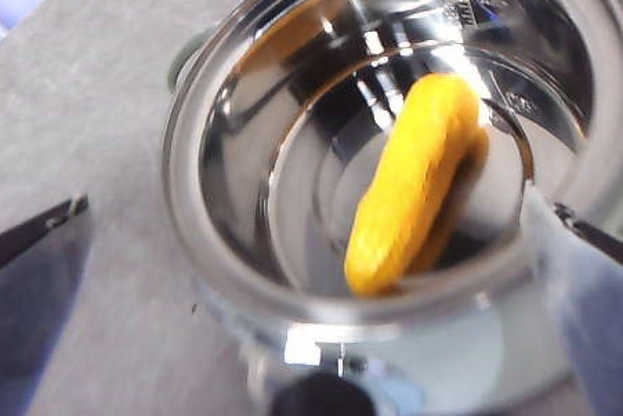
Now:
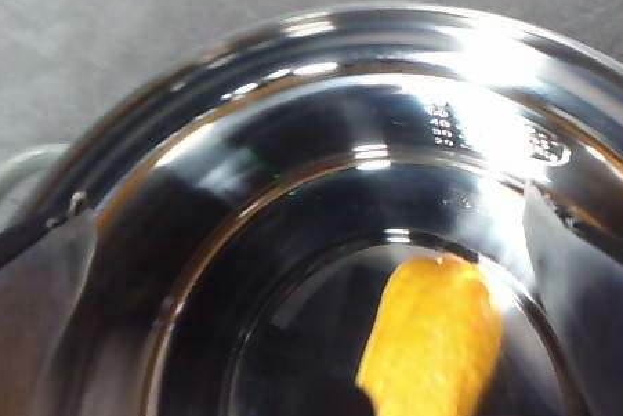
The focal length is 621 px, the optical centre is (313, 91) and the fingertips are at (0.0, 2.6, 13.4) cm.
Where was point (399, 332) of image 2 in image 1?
[415, 100]
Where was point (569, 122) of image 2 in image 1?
out of view
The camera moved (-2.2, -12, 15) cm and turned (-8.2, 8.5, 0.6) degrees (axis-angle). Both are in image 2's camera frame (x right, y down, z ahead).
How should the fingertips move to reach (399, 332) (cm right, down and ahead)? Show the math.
Match in image 1: (415, 100)
Lens distortion: small
Corrected for the turn = (415, 100) rotated by (8.2, -8.5, -0.6) degrees = (322, 10)
Shift in y = 10 - 332 = -322 px
Pixels from centre = 10 - 91 = -81 px
Depth = (focal length * move down - pixels from centre * move ahead) / shift = (621 * (-12) - (-81) * 15) / (-322) = (-7452 - (-1215)) / (-322) = -6237 / (-322) = 19.4 cm
Right of the camera = (x - centre x) * depth / focal length = (399 - 313) * 19.4 / 621 = 2.7 cm
Down from the camera = (y - centre y) * depth / focal length = (332 - 91) * 19.4 / 621 = 7.5 cm
From the fingertips = (right, down, depth) - fingertips = (2.7, 7.5, 19.4) - (0.0, 2.6, 13.4) = (2.7, 4.9, 6.0) cm
Between the fingers? no
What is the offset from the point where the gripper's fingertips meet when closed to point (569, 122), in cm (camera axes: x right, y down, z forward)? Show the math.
Match in image 1: out of view, so can't triangulate
Estimated depth ≈ 18.4 cm
Right of the camera = (x - centre x) * depth / focal length = (569 - 313) * 18.4 / 621 = 7.6 cm
Down from the camera = (y - centre y) * depth / focal length = (122 - 91) * 18.4 / 621 = 0.9 cm
From the fingertips = (right, down, depth) - fingertips = (7.6, 0.9, 18.4) - (0.0, 2.6, 13.4) = (7.6, -1.7, 5.0) cm
Between the fingers? no
